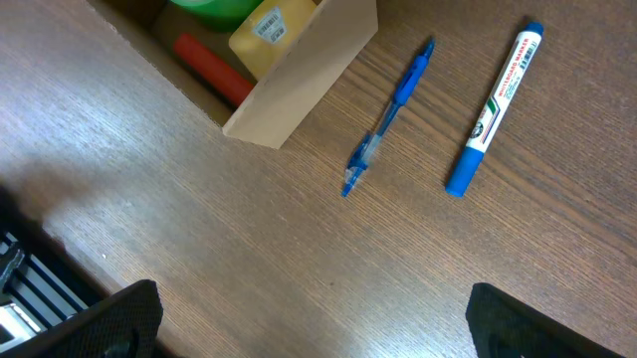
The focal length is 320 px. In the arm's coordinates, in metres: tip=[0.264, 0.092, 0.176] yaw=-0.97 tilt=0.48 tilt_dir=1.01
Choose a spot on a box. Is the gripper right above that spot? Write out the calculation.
Box: at (149, 21)
Going straight down, the gripper lands at: (361, 220)
Error right in the picture: about -0.207 m
Error up in the picture: about 0.193 m
Picture right, in the arm's axes = (cos(yaw), sin(yaw)) = (cos(-0.97), sin(-0.97)) = (0.565, -0.825)
Picture up, in the arm's axes = (-sin(yaw), cos(yaw)) = (0.825, 0.565)
Move = error right * picture right + error up * picture up = -0.207 * (0.565, -0.825) + 0.193 * (0.825, 0.565) = (0.042, 0.280) m
Target = tip + move = (0.264, 0.092) + (0.042, 0.280) = (0.306, 0.372) m
Length of the move = sqrt(0.042^2 + 0.280^2) = 0.283 m
Lined up (within 0.02 m)? 0.283 >= 0.02, so no
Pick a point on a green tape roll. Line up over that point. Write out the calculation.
Green tape roll: at (222, 14)
Going straight down, the gripper lands at: (361, 220)
Error right in the picture: about -0.114 m
Error up in the picture: about 0.175 m
Picture right, in the arm's axes = (cos(yaw), sin(yaw)) = (cos(-0.97), sin(-0.97)) = (0.565, -0.825)
Picture up, in the arm's axes = (-sin(yaw), cos(yaw)) = (0.825, 0.565)
Move = error right * picture right + error up * picture up = -0.114 * (0.565, -0.825) + 0.175 * (0.825, 0.565) = (0.080, 0.193) m
Target = tip + move = (0.264, 0.092) + (0.080, 0.193) = (0.344, 0.285) m
Length of the move = sqrt(0.080^2 + 0.193^2) = 0.209 m
Lined up to begin with (within 0.02 m)? 0.209 >= 0.02, so no
